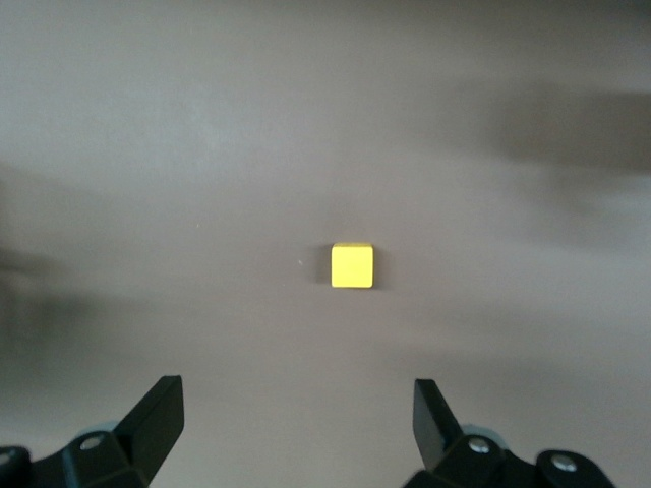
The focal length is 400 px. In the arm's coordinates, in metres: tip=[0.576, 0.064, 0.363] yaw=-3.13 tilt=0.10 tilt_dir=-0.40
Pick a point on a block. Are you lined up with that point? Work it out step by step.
Block: pixel (351, 266)
Where the gripper would land: (340, 273)
Offset right in the picture: about 0.013 m
Offset up in the picture: about 0.009 m
Picture right, in the arm's axes = (cos(yaw), sin(yaw)) = (cos(-3.13), sin(-3.13)) = (-1.000, -0.012)
Picture up, in the arm's axes = (-sin(yaw), cos(yaw)) = (0.012, -1.000)
Move = offset right * picture right + offset up * picture up = 0.013 * (-1.000, -0.012) + 0.009 * (0.012, -1.000) = (-0.013, -0.009) m
New position = tip + move = (0.576, 0.064) + (-0.013, -0.009) = (0.563, 0.055) m
Distance to move = sqrt((-0.013)^2 + (-0.009)^2) = 0.016 m
Lined up (within 0.02 m)? 0.016 < 0.02, so yes
